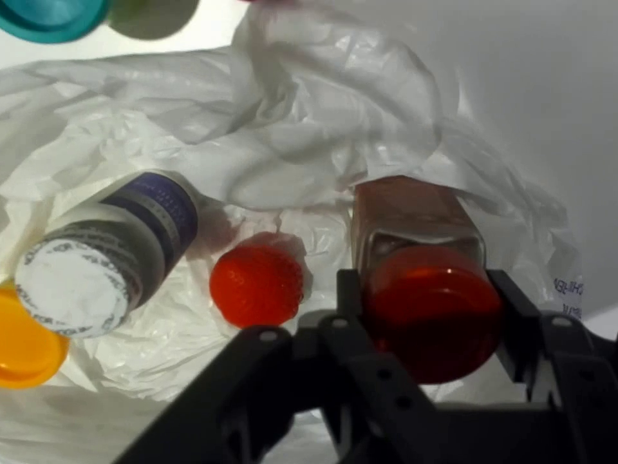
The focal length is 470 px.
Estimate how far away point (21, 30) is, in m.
0.16
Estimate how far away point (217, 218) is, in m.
0.24
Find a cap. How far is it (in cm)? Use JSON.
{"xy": [7, 350], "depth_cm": 21.8}
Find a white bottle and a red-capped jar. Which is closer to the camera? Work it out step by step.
White bottle: pixel (95, 268), depth: about 16.2 cm
Red-capped jar: pixel (433, 311), depth: about 14.0 cm
Compare the depths: 14.0 < 16.2
Answer: red-capped jar
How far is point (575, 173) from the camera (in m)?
0.24
